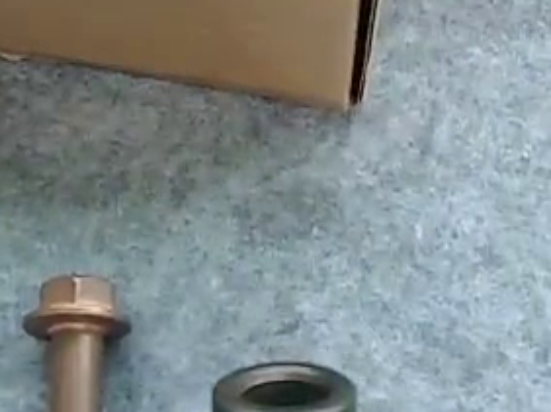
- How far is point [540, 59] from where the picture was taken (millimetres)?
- ~216 mm
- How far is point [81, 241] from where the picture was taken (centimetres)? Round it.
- ~19 cm
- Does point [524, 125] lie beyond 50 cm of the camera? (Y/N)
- N
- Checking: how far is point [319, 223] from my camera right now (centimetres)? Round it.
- ~20 cm
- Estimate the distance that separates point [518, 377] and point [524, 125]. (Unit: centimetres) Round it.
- ~6 cm
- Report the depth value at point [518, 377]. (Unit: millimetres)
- ~177 mm
